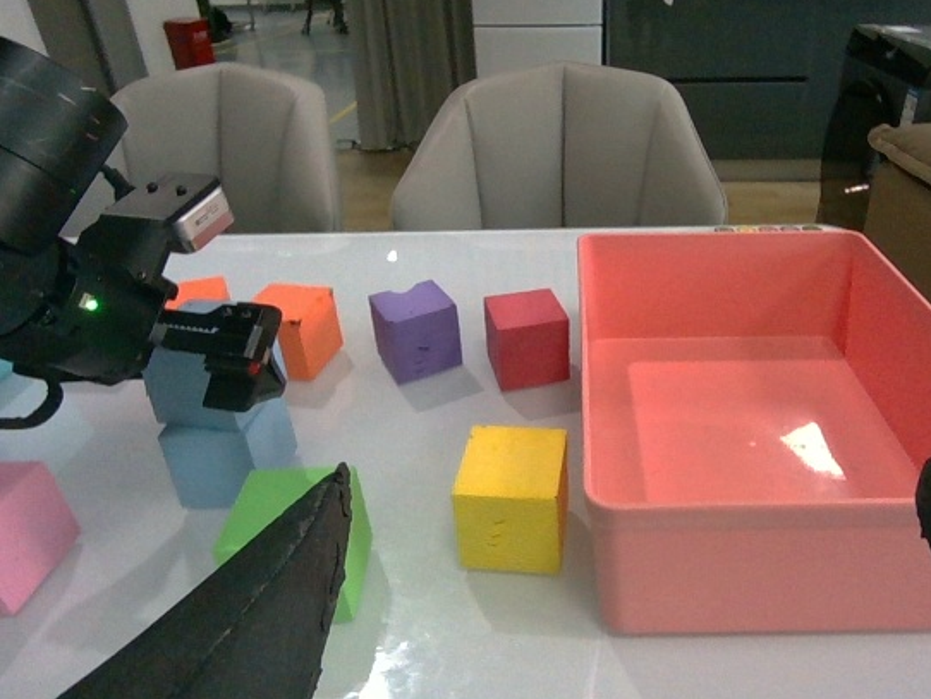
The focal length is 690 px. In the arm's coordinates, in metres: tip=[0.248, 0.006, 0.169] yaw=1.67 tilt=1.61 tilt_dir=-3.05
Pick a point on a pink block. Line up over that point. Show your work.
Pink block: pixel (40, 529)
Spot straight below the gripper: below the picture
Gap right in the picture: about -0.320 m
Gap up in the picture: about 0.224 m
Picture right, in the arm's axes = (cos(yaw), sin(yaw)) = (cos(1.67), sin(1.67)) = (-0.099, 0.995)
Picture up, in the arm's axes = (-sin(yaw), cos(yaw)) = (-0.995, -0.099)
Move = gap right * picture right + gap up * picture up = -0.320 * (-0.099, 0.995) + 0.224 * (-0.995, -0.099) = (-0.191, -0.341) m
Goal = tip + move = (0.248, 0.006) + (-0.191, -0.341) = (0.057, -0.335) m
Distance to move = sqrt((-0.191)^2 + (-0.341)^2) = 0.391 m
Lined up to begin with (within 0.02 m)? 0.391 >= 0.02, so no
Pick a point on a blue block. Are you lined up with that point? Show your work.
Blue block: pixel (212, 461)
Spot straight below the gripper: below the picture
Gap right in the picture: about -0.233 m
Gap up in the picture: about 0.268 m
Picture right, in the arm's axes = (cos(yaw), sin(yaw)) = (cos(1.67), sin(1.67)) = (-0.099, 0.995)
Picture up, in the arm's axes = (-sin(yaw), cos(yaw)) = (-0.995, -0.099)
Move = gap right * picture right + gap up * picture up = -0.233 * (-0.099, 0.995) + 0.268 * (-0.995, -0.099) = (-0.244, -0.258) m
Goal = tip + move = (0.248, 0.006) + (-0.244, -0.258) = (0.004, -0.252) m
Distance to move = sqrt((-0.244)^2 + (-0.258)^2) = 0.355 m
Lined up (within 0.02 m)? 0.355 >= 0.02, so no
